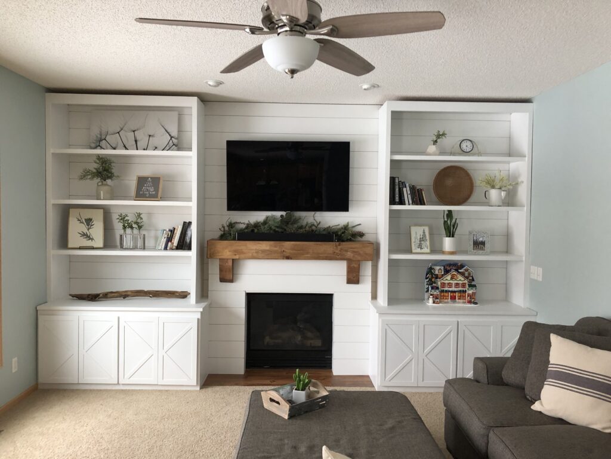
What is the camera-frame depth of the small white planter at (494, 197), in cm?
408.6
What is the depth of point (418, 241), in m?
4.227
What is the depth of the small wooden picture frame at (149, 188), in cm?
413.7
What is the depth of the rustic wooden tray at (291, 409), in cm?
258.4
